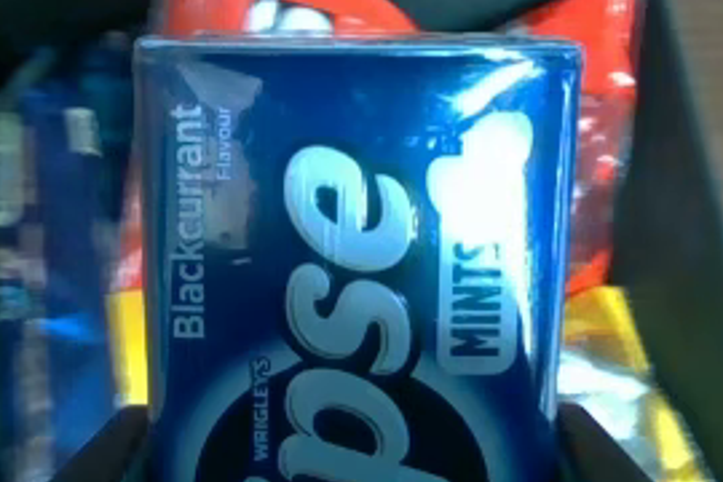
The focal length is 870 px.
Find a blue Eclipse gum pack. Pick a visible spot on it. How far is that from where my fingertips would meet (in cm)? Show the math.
Where the fingertips would meet: pixel (331, 455), depth ≈ 9.5 cm
Blue Eclipse gum pack: pixel (362, 159), depth ≈ 7.2 cm
Ahead = object depth − fingertip depth = 7.2 − 9.5 = -2.3 cm
Right of the fingertips ≈ 0.3 cm
Down from the fingertips ≈ -3.3 cm
Straight-line distance = √(ahead² + right² + down²) = √((-2.3)² + 0.3² + (-3.3)²) = 4.0 cm
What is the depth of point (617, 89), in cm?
24.9
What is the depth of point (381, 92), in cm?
7.2
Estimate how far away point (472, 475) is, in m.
0.076
